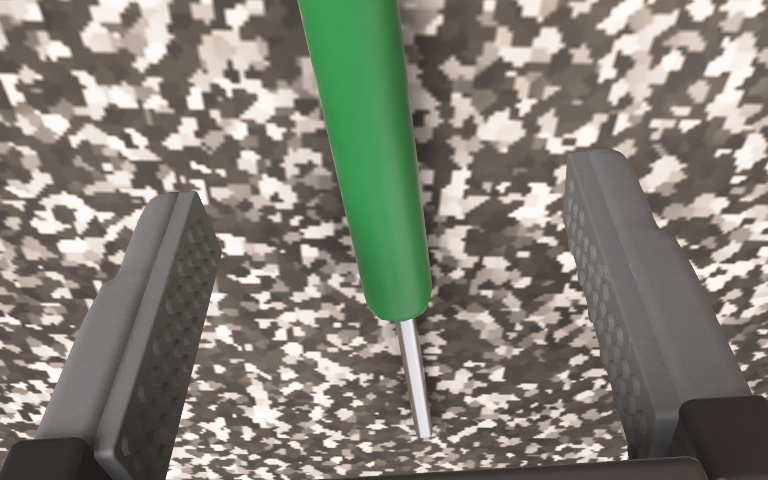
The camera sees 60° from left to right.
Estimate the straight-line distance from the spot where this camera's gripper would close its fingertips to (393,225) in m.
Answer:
0.019

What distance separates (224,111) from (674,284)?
10.0 cm

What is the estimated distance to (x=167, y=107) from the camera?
0.148 metres

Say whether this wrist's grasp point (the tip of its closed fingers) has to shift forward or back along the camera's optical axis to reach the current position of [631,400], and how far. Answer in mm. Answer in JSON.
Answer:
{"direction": "back", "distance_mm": 39}

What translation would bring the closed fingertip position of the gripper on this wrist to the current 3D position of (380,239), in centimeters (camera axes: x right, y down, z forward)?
(-0.1, 0.7, 2.1)

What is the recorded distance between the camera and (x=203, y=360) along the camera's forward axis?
0.213 metres

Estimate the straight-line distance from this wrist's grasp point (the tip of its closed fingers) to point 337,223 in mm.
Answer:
44

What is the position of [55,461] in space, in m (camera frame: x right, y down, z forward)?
(-0.041, 0.028, 0.084)

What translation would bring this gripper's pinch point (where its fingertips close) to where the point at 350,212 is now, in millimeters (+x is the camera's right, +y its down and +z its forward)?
(-7, 1, 19)

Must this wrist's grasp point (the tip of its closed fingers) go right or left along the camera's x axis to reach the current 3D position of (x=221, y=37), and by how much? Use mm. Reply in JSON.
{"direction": "left", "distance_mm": 33}

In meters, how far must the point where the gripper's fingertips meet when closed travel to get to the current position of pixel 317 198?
0.040

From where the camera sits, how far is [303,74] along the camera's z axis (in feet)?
0.468

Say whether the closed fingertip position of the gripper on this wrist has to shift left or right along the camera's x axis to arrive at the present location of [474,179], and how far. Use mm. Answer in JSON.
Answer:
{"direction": "right", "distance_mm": 22}

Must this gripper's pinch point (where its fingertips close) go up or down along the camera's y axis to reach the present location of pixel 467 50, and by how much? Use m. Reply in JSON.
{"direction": "up", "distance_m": 0.032}

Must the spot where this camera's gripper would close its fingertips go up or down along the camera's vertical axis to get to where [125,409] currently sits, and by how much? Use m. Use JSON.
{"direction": "down", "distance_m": 0.030}

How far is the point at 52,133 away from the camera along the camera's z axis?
15.3cm

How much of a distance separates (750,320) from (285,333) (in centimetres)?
13.9

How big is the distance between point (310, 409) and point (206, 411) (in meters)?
0.036

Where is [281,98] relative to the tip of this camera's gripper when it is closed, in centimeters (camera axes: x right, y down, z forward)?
(-2.2, -2.4, 1.6)

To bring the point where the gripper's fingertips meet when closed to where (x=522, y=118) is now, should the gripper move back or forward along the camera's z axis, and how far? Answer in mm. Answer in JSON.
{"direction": "forward", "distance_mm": 20}
